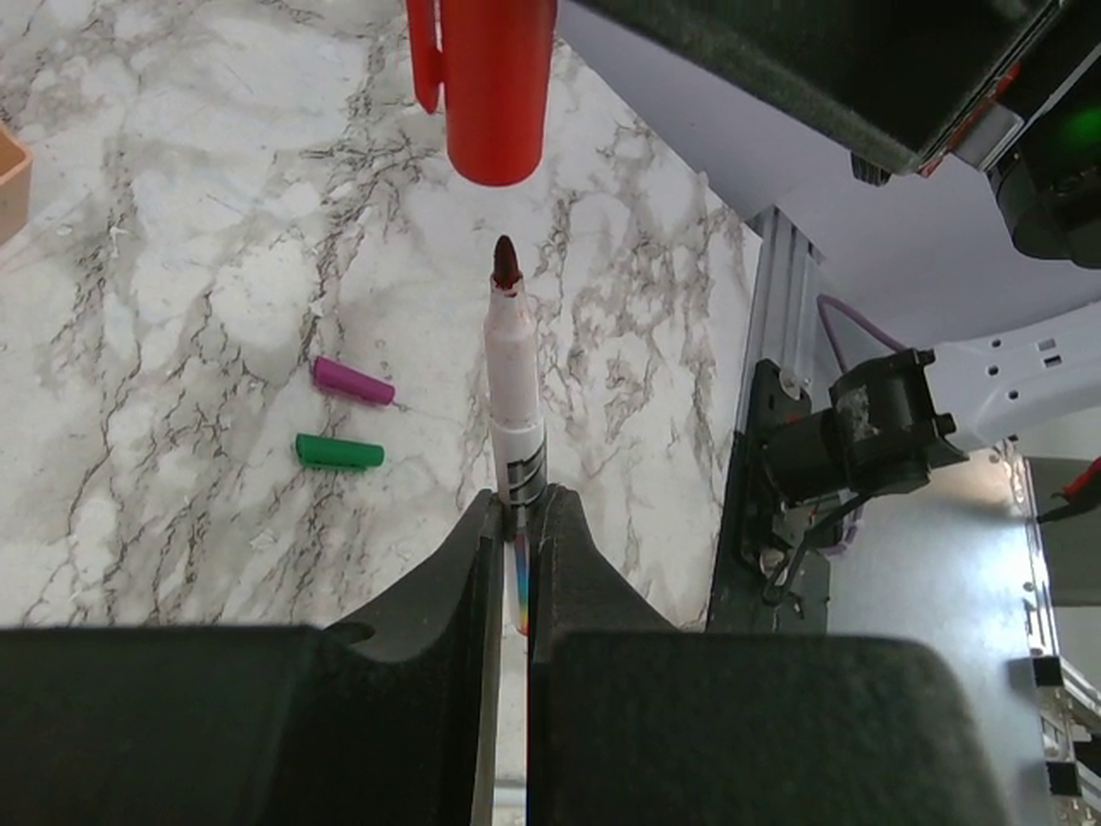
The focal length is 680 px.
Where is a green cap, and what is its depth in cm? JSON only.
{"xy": [331, 455], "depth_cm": 31.4}
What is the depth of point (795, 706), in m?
0.03
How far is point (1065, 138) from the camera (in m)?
0.19
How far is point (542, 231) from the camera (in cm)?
47.5
